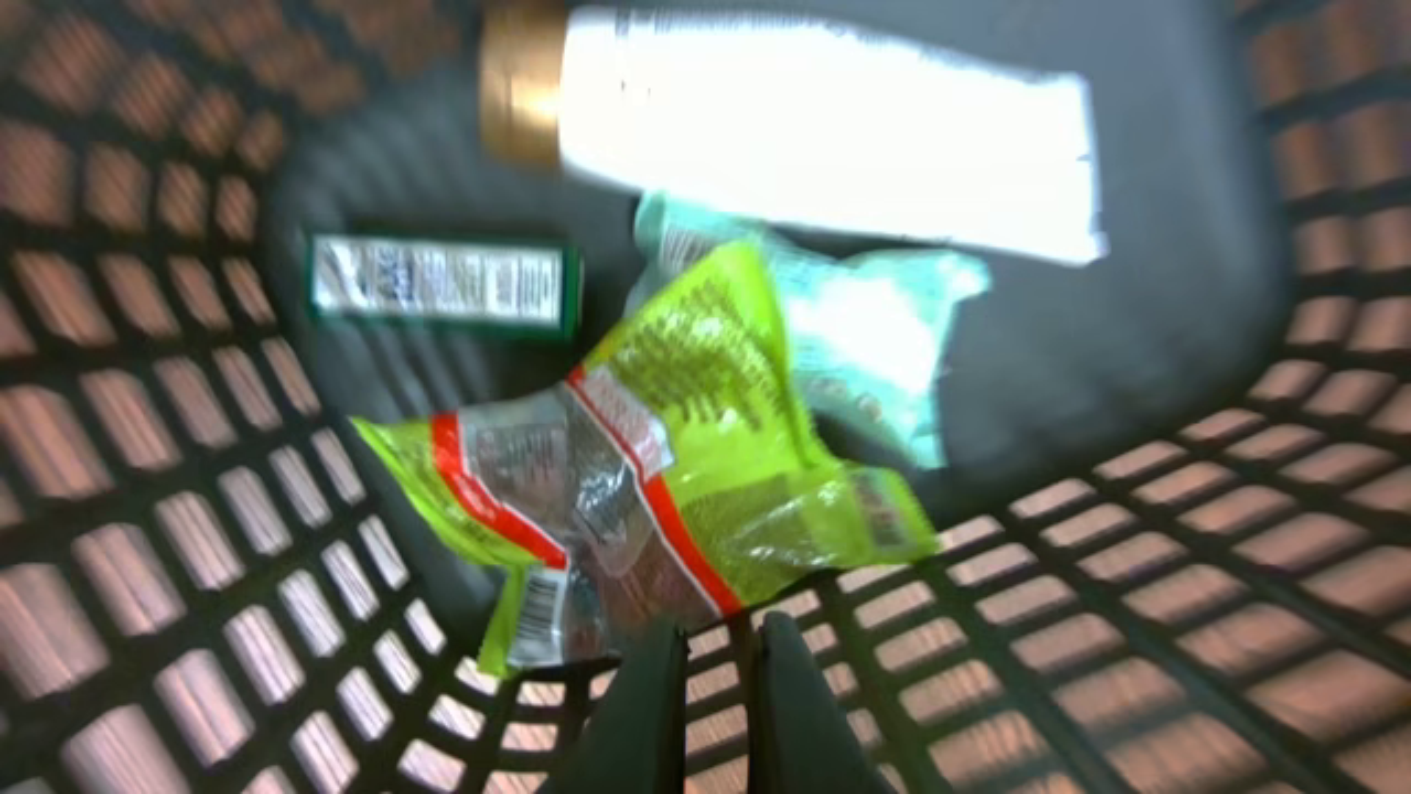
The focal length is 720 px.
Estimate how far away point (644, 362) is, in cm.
23.7
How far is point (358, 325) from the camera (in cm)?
26.6
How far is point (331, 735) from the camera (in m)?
0.203
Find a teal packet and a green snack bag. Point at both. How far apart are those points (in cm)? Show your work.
Teal packet: at (869, 305), depth ≈ 24.3 cm
Green snack bag: at (649, 486), depth ≈ 24.1 cm
Difference in the image plane ≈ 9.6 cm
Depth difference = 24.3 - 24.1 = 0.2 cm
Distance = sqrt(difference in the image plane^2 + depth difference^2) = sqrt(9.6^2 + 0.2^2) = 9.6 cm
